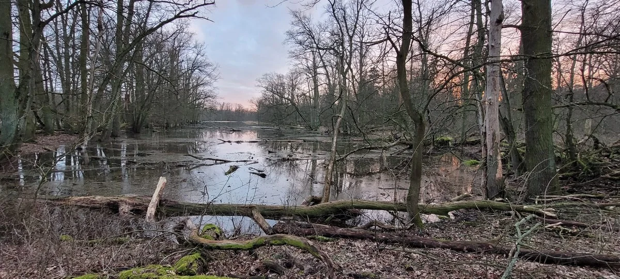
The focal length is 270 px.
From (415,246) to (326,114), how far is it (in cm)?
2654

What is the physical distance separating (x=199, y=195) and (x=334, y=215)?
3.67 metres

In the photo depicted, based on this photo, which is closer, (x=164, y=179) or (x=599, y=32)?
(x=599, y=32)

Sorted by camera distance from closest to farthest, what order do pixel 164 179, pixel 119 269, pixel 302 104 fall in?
pixel 119 269 < pixel 164 179 < pixel 302 104

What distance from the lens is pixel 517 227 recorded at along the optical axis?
327 centimetres

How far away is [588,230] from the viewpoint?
3803mm

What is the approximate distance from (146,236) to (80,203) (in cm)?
262

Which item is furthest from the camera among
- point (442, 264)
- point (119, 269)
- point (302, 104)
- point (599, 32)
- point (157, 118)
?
point (302, 104)

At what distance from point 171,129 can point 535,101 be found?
3806 centimetres

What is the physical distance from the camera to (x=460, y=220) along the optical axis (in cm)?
525

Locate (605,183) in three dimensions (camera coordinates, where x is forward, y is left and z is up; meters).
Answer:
(6.54, -7.07, -1.04)

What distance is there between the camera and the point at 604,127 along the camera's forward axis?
794 cm

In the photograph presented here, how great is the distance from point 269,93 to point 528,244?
4662 cm

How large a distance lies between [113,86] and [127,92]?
8215mm

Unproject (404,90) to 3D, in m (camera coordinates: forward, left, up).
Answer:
(3.80, -1.32, 0.69)

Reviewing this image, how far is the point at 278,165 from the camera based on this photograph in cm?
1199

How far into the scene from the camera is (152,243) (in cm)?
349

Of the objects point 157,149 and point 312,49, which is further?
point 312,49

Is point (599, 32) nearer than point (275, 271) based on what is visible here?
No

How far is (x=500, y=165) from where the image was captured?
5785 mm

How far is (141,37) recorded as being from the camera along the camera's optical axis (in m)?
9.55

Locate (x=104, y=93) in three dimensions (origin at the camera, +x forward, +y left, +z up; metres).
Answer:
(18.11, 13.59, 3.06)

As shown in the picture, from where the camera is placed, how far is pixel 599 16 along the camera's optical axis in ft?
17.3
